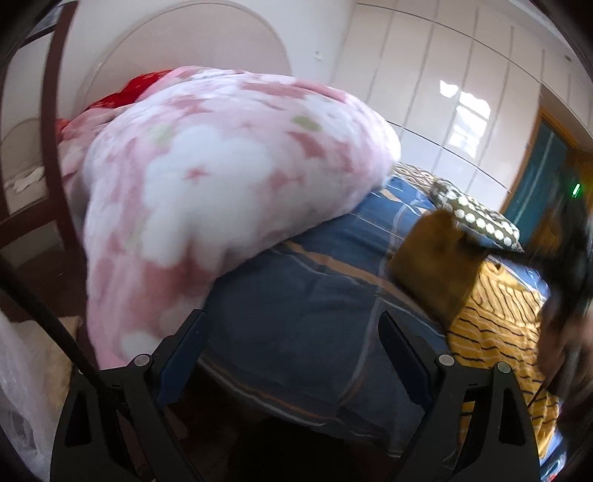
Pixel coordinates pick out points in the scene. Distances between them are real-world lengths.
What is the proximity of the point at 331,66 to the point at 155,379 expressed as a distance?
2.509m

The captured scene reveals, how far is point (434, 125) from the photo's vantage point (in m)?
1.667

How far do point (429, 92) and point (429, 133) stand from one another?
430 mm

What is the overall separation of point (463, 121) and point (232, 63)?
205.2 cm

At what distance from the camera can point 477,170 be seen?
1.636 m

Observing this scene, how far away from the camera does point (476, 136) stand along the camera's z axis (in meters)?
1.491

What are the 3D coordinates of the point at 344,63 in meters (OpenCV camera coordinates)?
(0.510, -1.918, 1.737)

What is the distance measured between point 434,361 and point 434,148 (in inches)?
94.08

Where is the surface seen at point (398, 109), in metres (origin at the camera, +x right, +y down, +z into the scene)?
(1.003, -1.360, 1.765)

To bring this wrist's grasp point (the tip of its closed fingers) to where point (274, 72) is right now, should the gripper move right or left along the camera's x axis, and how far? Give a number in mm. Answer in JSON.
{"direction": "left", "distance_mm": 141}

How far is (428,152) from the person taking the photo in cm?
183.2

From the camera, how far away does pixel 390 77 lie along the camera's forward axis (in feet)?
5.311

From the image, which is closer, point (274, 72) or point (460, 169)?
point (274, 72)

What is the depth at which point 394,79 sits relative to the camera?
5.310 ft

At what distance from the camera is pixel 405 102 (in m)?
1.690

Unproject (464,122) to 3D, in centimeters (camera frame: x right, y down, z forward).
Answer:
(162.7, -121.4, 148.6)

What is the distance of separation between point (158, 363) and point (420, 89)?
249.6 centimetres

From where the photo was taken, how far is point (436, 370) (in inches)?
2.59

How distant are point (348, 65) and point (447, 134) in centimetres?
120.9

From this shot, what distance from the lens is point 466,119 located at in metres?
1.454

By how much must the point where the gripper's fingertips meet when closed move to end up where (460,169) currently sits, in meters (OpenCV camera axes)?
(1.647, -0.832, 1.604)
